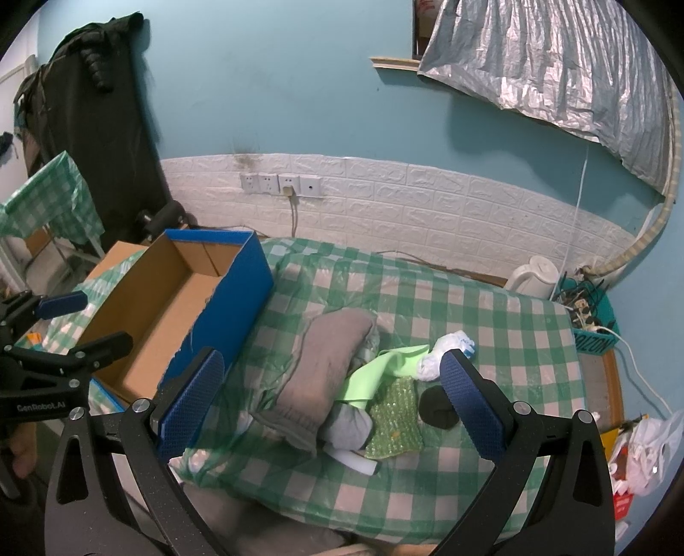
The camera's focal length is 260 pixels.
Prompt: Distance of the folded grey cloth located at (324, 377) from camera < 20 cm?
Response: no

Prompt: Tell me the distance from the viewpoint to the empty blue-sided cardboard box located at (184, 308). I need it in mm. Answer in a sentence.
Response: From the viewpoint of this photo, the empty blue-sided cardboard box located at (184, 308) is 436 mm away.

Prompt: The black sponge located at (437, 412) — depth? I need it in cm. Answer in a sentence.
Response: The distance between the lens and the black sponge located at (437, 412) is 27.1 cm.

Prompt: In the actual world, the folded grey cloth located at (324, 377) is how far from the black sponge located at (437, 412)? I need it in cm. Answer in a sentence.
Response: In the real scene, the folded grey cloth located at (324, 377) and the black sponge located at (437, 412) are separated by 14.7 cm, point to point.

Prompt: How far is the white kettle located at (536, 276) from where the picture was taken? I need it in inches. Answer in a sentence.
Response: In camera coordinates, the white kettle located at (536, 276) has a depth of 24.1 in.

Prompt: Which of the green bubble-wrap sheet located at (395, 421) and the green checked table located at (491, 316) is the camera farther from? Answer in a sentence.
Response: Of the two, the green bubble-wrap sheet located at (395, 421) and the green checked table located at (491, 316), the farther is the green checked table.

